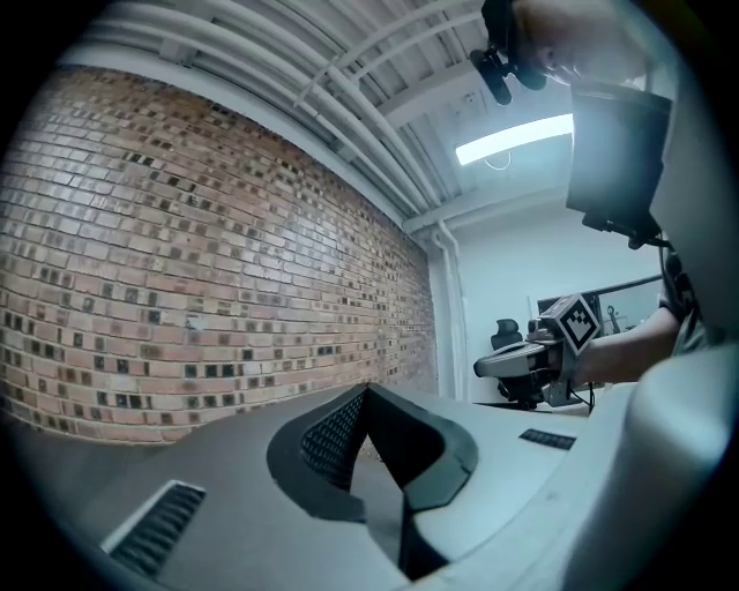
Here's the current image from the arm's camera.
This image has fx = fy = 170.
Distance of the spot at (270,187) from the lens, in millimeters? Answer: Depth: 848 mm.
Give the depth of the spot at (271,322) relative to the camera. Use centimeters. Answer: It's 71.6 cm away.
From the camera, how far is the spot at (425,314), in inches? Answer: Approximately 87.0 in.
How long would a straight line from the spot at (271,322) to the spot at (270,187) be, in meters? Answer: Close to 0.768 m.
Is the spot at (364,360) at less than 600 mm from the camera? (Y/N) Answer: N
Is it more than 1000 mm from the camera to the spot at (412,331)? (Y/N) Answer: Y
